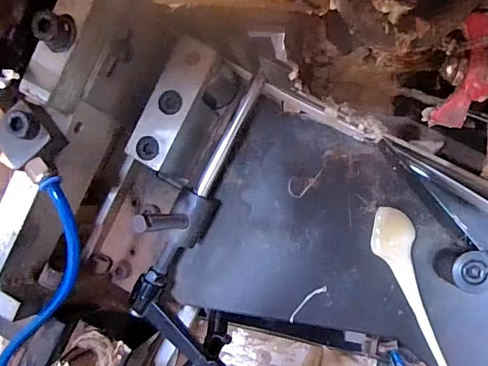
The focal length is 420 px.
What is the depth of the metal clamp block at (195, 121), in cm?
27.6
